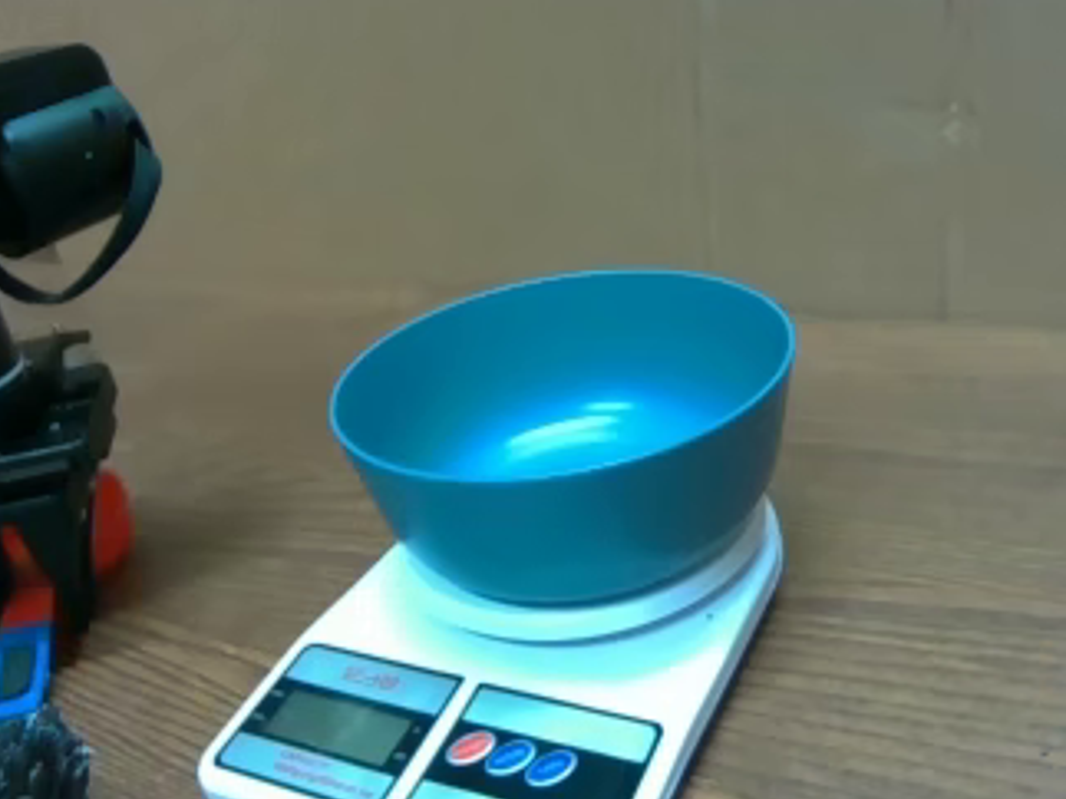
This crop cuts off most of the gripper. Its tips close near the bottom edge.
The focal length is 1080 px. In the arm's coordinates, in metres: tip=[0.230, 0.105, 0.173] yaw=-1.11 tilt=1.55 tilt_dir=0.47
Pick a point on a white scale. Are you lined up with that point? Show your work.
White scale: pixel (466, 734)
Where the gripper would land, going straight down: below the picture
Offset right in the picture ≈ -0.068 m
Offset up in the picture ≈ 0.187 m
Picture right, in the arm's axes = (cos(yaw), sin(yaw)) = (cos(-1.11), sin(-1.11)) = (0.445, -0.896)
Picture up, in the arm's axes = (-sin(yaw), cos(yaw)) = (0.896, 0.445)
Move = offset right × picture right + offset up × picture up = -0.068 × (0.445, -0.896) + 0.187 × (0.896, 0.445) = (0.137, 0.144) m
New position = tip + move = (0.230, 0.105) + (0.137, 0.144) = (0.367, 0.249) m
Distance to move = √(0.137² + 0.144²) = 0.199 m
Lined up (within 0.02 m)? 0.199 ≥ 0.02, so no
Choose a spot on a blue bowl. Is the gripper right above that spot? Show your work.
Blue bowl: pixel (562, 411)
Where the gripper would land, going straight down: below the picture
Offset right in the picture ≈ -0.040 m
Offset up in the picture ≈ 0.345 m
Picture right, in the arm's axes = (cos(yaw), sin(yaw)) = (cos(-1.11), sin(-1.11)) = (0.445, -0.896)
Picture up, in the arm's axes = (-sin(yaw), cos(yaw)) = (0.896, 0.445)
Move = offset right × picture right + offset up × picture up = -0.040 × (0.445, -0.896) + 0.345 × (0.896, 0.445) = (0.291, 0.189) m
New position = tip + move = (0.230, 0.105) + (0.291, 0.189) = (0.521, 0.294) m
Distance to move = √(0.291² + 0.189²) = 0.347 m
Lined up (within 0.02 m)? 0.347 ≥ 0.02, so no
